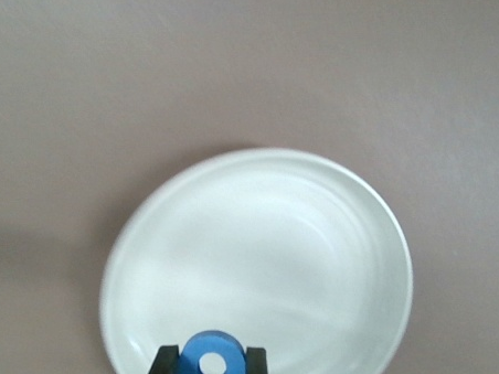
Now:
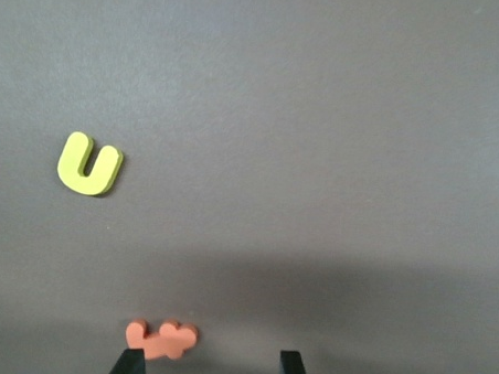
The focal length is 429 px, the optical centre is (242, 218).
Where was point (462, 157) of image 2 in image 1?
out of view
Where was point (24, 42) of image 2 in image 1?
out of view
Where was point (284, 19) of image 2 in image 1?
out of view
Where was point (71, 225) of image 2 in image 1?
out of view
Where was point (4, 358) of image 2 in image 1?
out of view
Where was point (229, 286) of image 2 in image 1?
out of view
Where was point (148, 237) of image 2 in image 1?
out of view
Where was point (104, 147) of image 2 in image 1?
out of view
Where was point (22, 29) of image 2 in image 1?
out of view
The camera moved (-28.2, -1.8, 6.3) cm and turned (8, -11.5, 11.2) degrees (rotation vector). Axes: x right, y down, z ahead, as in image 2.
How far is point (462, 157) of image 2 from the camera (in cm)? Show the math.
Match in image 1: out of view, so can't triangulate
Estimated depth ≈ 19.7 cm
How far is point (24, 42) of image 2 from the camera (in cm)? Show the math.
Match in image 1: out of view, so can't triangulate
Estimated depth ≈ 19.0 cm
